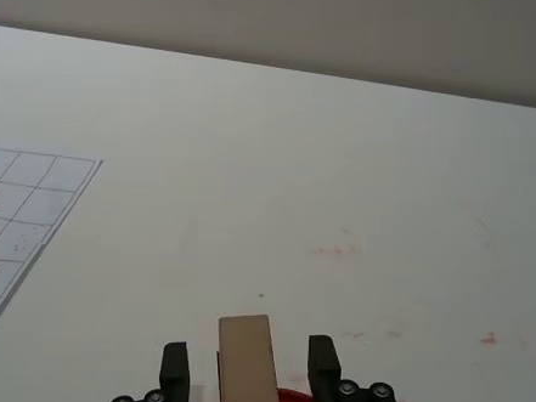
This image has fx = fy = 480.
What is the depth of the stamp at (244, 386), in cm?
15.7
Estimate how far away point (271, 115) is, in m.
0.336
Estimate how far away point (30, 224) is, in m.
0.259
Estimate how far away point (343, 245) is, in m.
0.254
